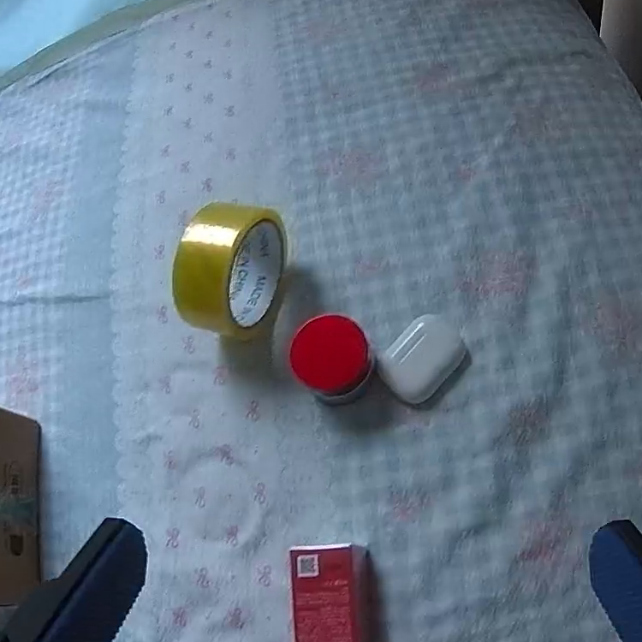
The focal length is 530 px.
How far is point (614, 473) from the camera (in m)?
0.313
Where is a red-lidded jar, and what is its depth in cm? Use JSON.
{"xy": [330, 356], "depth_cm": 33.7}
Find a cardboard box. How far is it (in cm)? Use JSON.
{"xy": [1, 476], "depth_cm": 34.7}
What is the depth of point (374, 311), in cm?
37.8
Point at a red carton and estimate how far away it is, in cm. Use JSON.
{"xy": [332, 626], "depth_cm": 28.7}
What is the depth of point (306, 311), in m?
0.389
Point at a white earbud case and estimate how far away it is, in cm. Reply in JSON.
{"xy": [422, 358], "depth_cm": 34.7}
